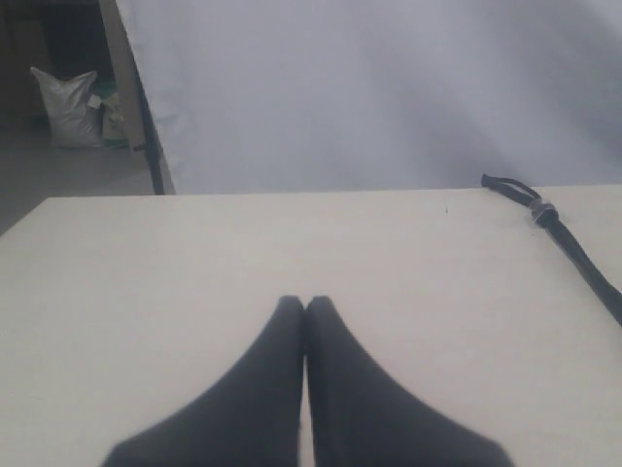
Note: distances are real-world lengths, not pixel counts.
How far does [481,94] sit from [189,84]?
0.507 metres

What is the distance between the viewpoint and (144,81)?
86.2 cm

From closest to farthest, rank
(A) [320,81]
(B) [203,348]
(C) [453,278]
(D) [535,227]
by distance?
1. (B) [203,348]
2. (C) [453,278]
3. (D) [535,227]
4. (A) [320,81]

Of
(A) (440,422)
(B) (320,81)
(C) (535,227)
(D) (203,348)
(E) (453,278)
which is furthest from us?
(B) (320,81)

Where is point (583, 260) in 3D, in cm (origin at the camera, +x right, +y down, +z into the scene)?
(28.8, 5.1, 50.7)

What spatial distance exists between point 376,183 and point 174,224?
397 mm

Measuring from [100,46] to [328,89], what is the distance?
224.6 centimetres

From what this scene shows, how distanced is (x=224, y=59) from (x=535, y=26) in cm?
51.1

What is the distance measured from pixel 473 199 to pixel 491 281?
0.666 feet

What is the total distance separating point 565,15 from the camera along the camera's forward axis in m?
0.769

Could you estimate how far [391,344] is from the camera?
0.405 meters

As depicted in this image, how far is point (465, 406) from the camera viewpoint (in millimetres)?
345

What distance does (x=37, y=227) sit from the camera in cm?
63.3

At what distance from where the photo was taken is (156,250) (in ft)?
1.873

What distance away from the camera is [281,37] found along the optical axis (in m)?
0.792

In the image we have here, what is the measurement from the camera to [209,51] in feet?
2.688

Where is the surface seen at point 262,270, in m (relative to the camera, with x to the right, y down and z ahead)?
(-0.051, 0.064, 0.522)

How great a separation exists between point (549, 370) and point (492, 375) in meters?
0.046

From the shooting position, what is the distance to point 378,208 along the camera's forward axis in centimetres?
65.1

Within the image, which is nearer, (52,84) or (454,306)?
(454,306)

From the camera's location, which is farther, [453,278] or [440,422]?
[453,278]

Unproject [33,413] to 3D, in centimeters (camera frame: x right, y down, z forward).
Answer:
(-20.4, 14.9, 35.8)
